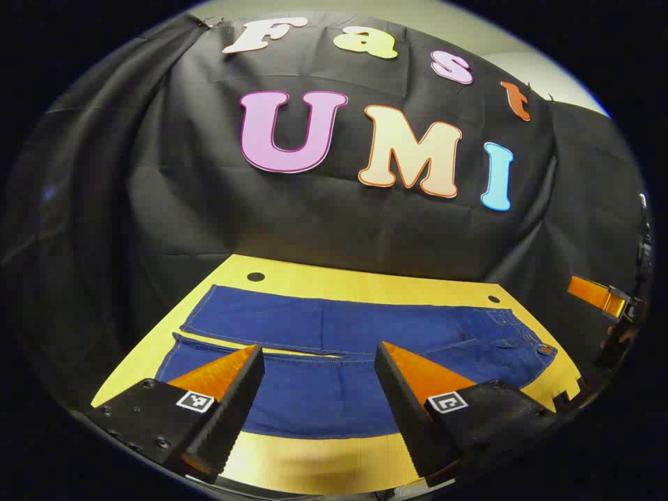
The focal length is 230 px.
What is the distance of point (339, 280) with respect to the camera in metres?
0.677

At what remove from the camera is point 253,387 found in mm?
102

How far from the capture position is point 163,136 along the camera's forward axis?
48.5 cm

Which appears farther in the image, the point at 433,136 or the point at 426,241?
the point at 426,241

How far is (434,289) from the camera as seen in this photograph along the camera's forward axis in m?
0.695

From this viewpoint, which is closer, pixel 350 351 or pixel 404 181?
pixel 350 351

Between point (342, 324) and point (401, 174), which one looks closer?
point (342, 324)

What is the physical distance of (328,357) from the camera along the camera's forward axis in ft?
1.204

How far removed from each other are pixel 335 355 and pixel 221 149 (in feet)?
2.274

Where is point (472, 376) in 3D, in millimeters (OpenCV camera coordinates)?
(285, 284, 314)

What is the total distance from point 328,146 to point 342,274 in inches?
17.76

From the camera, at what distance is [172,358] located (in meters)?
0.270

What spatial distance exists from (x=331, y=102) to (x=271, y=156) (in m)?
0.253

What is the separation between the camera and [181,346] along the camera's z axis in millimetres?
306

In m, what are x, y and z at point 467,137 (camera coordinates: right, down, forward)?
(0.437, -0.418, 0.540)

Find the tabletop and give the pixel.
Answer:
(309, 458)

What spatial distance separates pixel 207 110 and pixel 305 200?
0.475m

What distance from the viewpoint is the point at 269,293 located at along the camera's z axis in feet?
1.800
